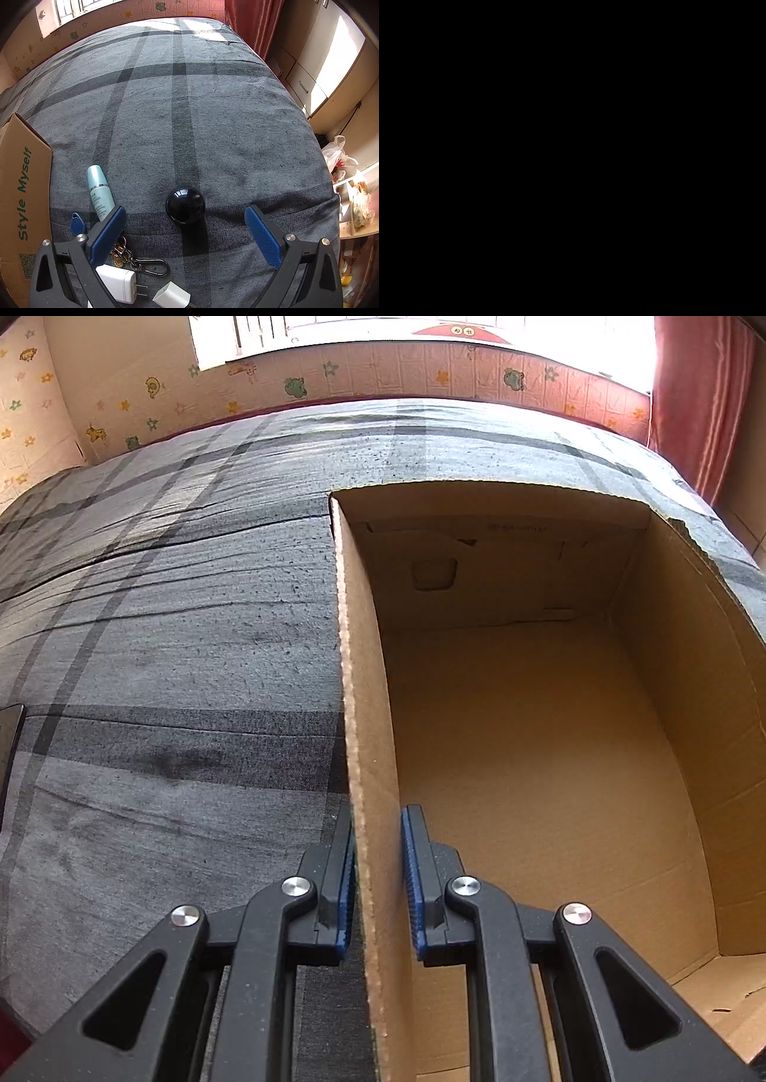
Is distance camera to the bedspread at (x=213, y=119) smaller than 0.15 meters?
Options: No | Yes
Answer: No
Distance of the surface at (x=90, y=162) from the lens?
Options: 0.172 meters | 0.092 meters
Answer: 0.172 meters
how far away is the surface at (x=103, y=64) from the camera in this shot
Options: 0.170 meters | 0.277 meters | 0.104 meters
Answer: 0.277 meters
